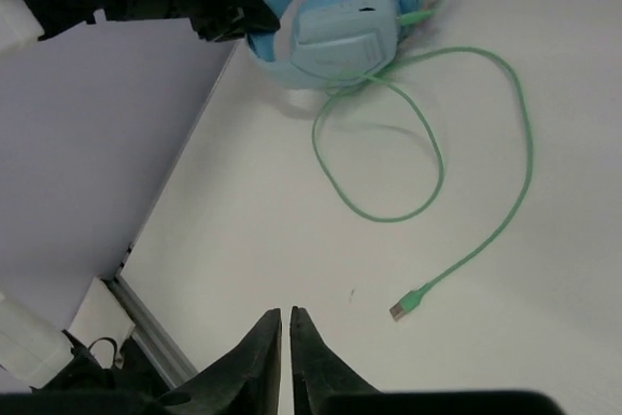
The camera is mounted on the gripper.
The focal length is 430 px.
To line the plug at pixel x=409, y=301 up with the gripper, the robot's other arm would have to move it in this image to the left.
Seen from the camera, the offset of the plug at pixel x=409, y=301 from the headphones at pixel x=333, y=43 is 3 inches to the right, 10 inches down and 1 inch back.
